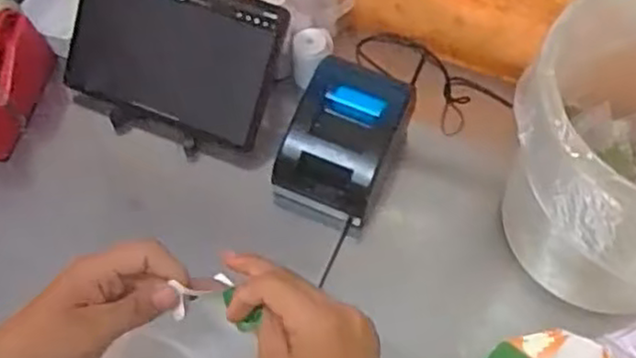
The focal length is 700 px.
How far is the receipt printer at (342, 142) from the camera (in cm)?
79.4
